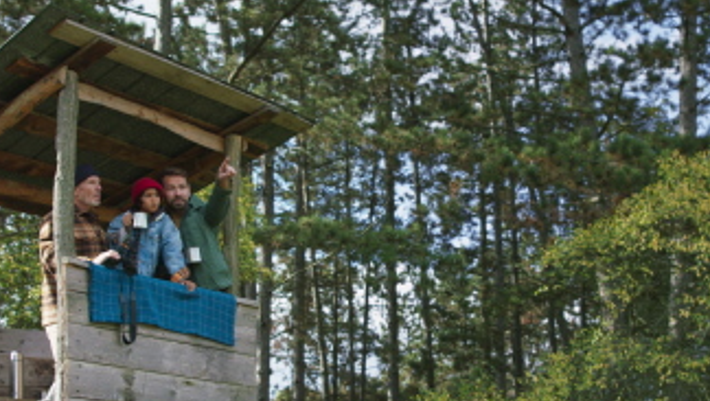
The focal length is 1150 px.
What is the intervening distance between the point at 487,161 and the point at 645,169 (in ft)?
6.79

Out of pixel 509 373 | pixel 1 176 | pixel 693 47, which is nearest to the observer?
pixel 1 176

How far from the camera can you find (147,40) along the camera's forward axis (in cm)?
1664

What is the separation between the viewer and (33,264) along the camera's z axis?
14.5 metres

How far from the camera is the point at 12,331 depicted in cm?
745

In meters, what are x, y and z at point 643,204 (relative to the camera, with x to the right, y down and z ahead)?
(3.62, 0.05, 14.31)

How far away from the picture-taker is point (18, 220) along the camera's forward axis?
16072mm

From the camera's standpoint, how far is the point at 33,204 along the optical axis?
349 inches

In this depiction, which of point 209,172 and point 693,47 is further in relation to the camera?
point 693,47

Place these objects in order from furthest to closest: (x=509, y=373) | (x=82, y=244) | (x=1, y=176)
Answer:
(x=509, y=373), (x=1, y=176), (x=82, y=244)

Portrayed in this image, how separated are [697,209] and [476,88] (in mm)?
7779

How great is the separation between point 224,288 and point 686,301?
8476 millimetres

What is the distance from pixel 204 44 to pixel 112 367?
1598 cm

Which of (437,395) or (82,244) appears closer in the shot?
(82,244)

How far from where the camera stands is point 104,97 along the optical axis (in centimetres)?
714

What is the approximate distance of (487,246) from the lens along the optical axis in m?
25.3

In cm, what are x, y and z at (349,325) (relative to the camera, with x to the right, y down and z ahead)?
(-13, 292, 2681)

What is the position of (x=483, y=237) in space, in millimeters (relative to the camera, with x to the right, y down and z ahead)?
(2724, 791, 24334)

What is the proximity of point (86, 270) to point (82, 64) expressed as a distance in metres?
1.30

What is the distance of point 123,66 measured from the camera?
7.02 meters

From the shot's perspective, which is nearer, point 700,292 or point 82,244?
point 82,244

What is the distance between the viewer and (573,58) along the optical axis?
18525 millimetres

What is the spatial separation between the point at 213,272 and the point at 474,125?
10892mm
